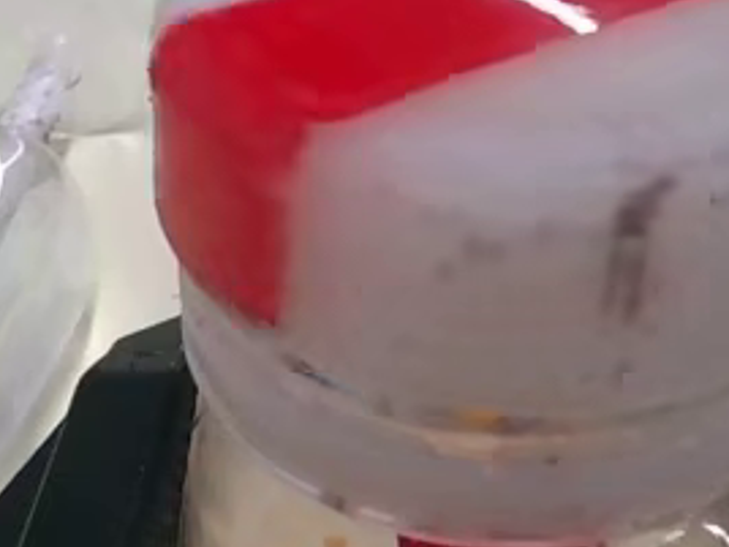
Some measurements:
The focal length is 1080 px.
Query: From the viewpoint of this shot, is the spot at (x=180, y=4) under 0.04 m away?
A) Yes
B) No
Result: B
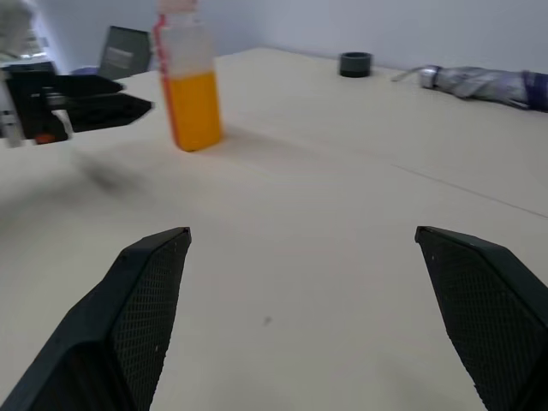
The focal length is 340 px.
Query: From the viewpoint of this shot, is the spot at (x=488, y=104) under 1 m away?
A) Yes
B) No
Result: A
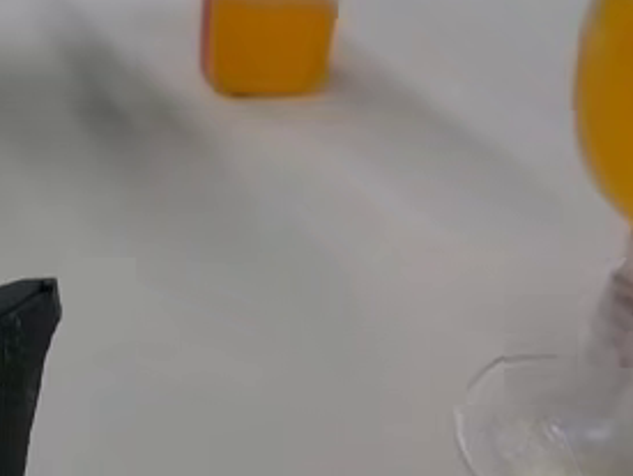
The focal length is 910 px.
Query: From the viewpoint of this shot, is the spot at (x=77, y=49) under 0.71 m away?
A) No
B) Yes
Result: B
